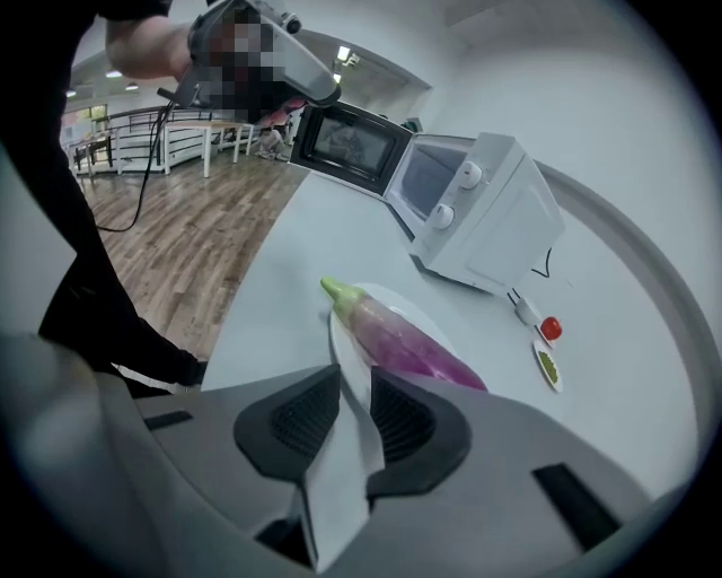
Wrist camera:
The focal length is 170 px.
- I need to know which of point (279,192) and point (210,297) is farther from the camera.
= point (279,192)
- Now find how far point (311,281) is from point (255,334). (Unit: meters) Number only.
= 0.084
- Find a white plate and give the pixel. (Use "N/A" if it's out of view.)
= (343,339)
